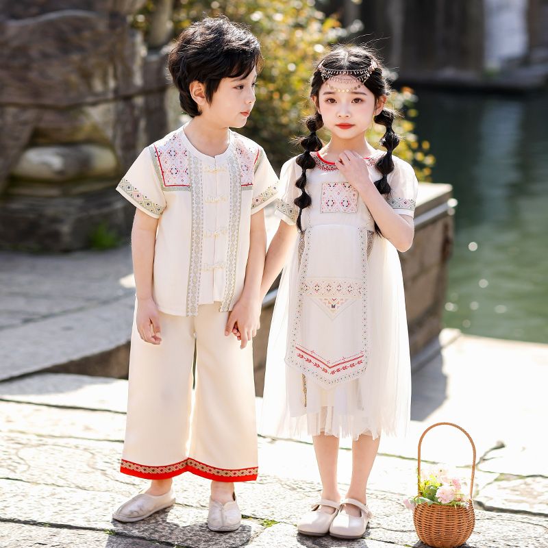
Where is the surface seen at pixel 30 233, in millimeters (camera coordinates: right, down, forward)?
(-1461, -245, 11461)

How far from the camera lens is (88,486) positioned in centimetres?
566

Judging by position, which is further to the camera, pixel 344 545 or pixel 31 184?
pixel 31 184

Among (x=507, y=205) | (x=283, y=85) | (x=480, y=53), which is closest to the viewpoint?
(x=283, y=85)

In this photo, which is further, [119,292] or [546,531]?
[119,292]

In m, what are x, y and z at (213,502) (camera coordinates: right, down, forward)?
(-0.17, 0.63, 5.23)

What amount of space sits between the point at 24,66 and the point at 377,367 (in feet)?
20.7

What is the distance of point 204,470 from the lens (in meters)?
5.26

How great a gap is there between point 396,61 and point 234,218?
125 ft

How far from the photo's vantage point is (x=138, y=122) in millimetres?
12219

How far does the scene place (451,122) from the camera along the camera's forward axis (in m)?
31.9

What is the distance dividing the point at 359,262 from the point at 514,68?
37.0m

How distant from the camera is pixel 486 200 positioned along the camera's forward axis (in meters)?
21.8

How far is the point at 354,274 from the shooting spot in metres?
5.06

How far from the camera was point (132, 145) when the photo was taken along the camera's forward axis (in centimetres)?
1217

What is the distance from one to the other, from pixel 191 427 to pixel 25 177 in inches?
251

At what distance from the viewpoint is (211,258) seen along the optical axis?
5051mm

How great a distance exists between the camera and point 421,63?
42.5m

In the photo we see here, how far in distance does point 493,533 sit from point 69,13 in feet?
21.4

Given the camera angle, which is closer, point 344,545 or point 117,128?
point 344,545

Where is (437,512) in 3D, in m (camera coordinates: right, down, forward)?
(0.42, 0.61, 4.87)

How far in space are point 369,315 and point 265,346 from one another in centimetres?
464

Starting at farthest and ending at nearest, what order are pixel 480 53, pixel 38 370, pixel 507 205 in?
pixel 480 53 → pixel 507 205 → pixel 38 370
